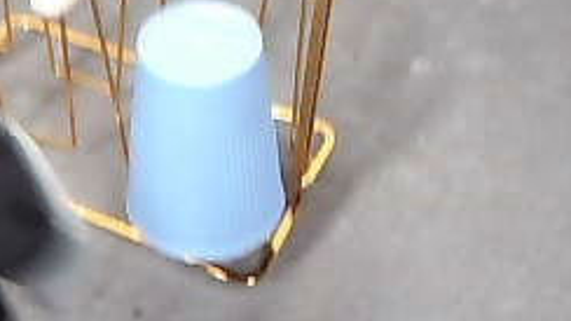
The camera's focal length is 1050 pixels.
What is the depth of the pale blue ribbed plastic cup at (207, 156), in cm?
49.8
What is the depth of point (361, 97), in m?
0.64
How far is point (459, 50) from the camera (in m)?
0.66
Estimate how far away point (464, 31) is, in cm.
67.2
